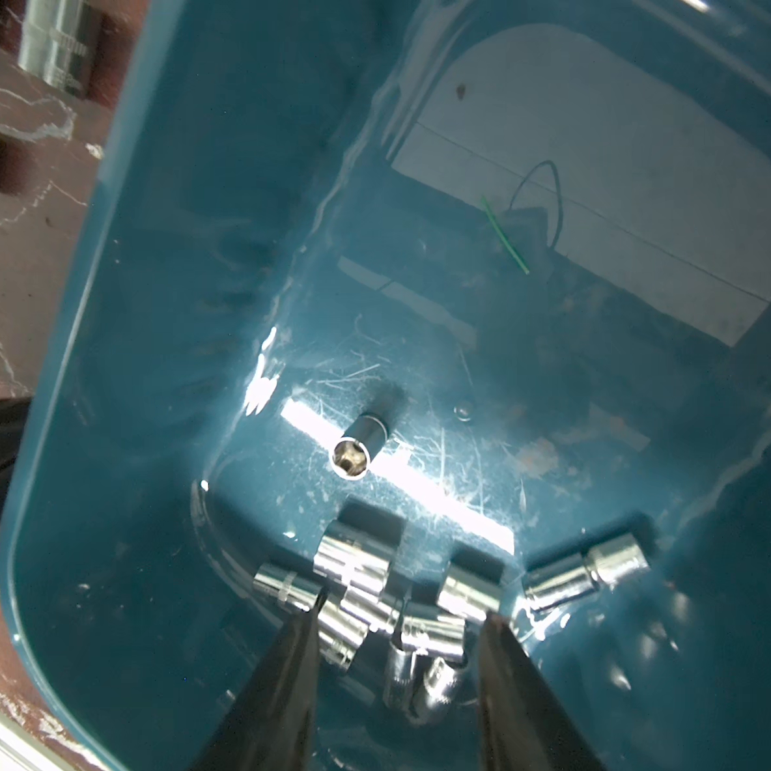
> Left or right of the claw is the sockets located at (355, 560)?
left
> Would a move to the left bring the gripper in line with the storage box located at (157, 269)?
Yes.
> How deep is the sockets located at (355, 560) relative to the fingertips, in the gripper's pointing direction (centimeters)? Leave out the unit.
4.3
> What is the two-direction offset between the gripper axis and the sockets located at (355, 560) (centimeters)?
1.3 left, 2.6 down
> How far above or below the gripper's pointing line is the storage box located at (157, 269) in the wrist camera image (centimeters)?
6.5 up
